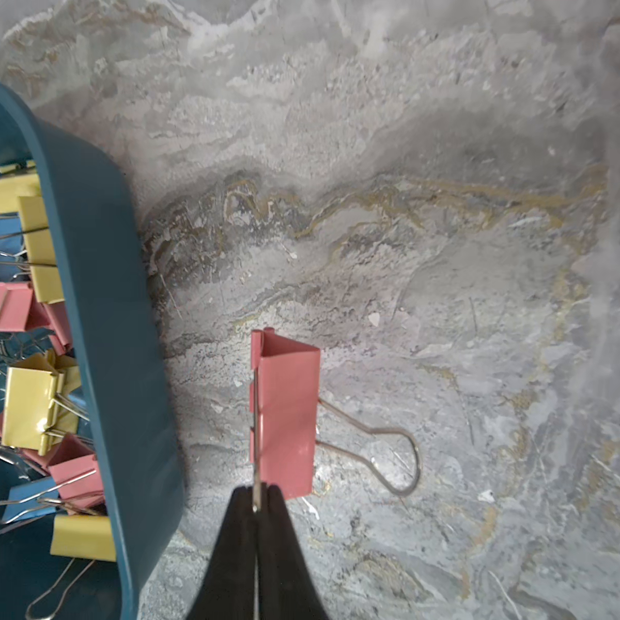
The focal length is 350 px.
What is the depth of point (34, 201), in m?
0.178
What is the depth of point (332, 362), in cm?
16.7
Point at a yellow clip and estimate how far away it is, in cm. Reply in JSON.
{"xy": [80, 535], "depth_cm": 20.2}
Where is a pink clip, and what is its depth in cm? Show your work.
Pixel: (287, 360)
Opposite edges: (253, 412), (316, 414)
Size in the image = sqrt((316 - 253)^2 + (414 - 412)^2) = 63 px
Actual size: about 2.4 cm
Depth = focal length * actual size / size in the image = 350 * 2.4 / 63 = 13.3 cm
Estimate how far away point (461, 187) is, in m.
0.140
